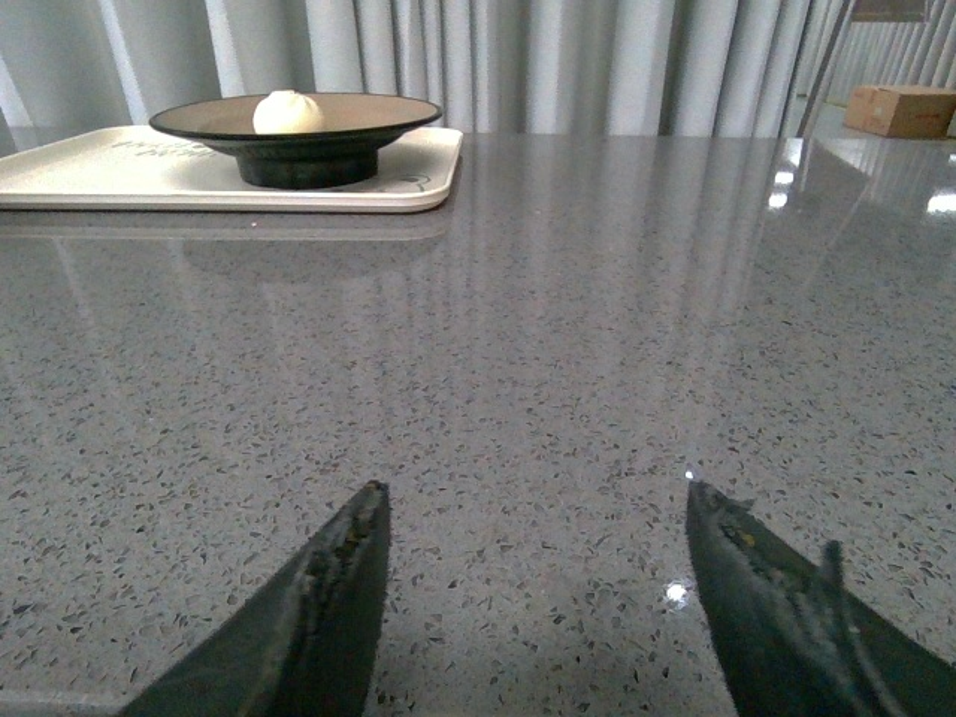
Query: How far is it, along the gripper's heading, from the fingertips to the plate at (x=336, y=156)? A rough figure will do. Reply in plain English.
Result: 0.37 meters more.
Query: I need to line up with the plate at (x=336, y=156). How far sideways? A rough figure will do. Reply in plain English.
Result: It's 0.11 meters left.
